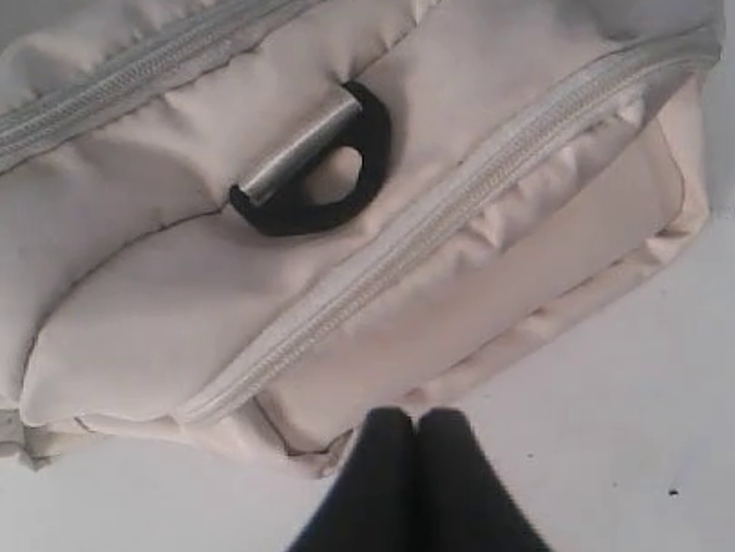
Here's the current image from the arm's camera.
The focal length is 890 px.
Pixel (x=399, y=270) is at a depth of 10.7 inches.
Comparing pixel (x=167, y=185) and pixel (x=502, y=344), the more distant object is pixel (x=502, y=344).
Taking depth into account, pixel (x=162, y=42) and pixel (x=167, y=185) are 1.8 inches apart.
Pixel (x=162, y=42) appears at a camera distance of 11.0 inches.
Between pixel (x=379, y=93) and pixel (x=571, y=542), the one closer to the camera is pixel (x=379, y=93).
The camera's distance to pixel (x=473, y=545) comes out to 3.3 inches.
A string stretched from pixel (x=379, y=93) to pixel (x=571, y=542) would measure 7.7 inches.
